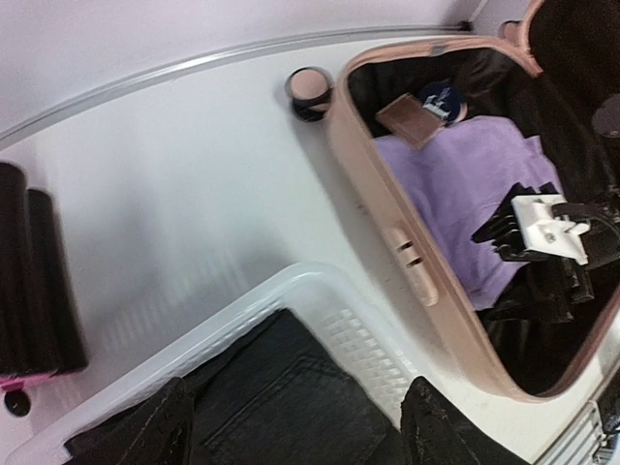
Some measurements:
Prompt: nearer the camera? pixel (528,389) or pixel (548,107)
Response: Pixel (528,389).

Prompt: nearer the camera? pixel (82,304) or pixel (98,170)
Response: Pixel (82,304).

Prompt: nearer the camera? pixel (36,275) or pixel (180,258)
Response: Pixel (36,275).

Prompt: Find the distance between pixel (49,369) and pixel (36,275). Roughly is fine.
Response: 9 centimeters.

Prompt: What distance separates pixel (49,369) from the camera? Roughly is fine.
Response: 19 centimeters.

